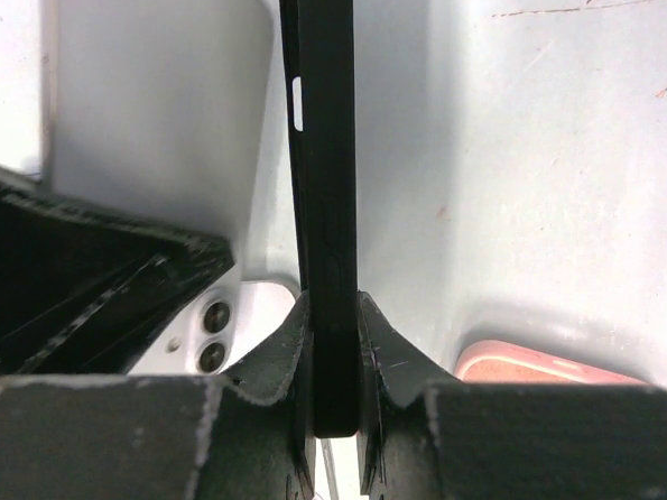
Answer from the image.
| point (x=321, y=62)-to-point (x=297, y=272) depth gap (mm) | 98 |
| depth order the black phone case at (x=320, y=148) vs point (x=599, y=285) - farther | point (x=599, y=285) |
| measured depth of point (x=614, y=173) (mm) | 147 |
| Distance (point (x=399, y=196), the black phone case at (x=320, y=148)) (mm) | 79 |
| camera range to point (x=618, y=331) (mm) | 158 |
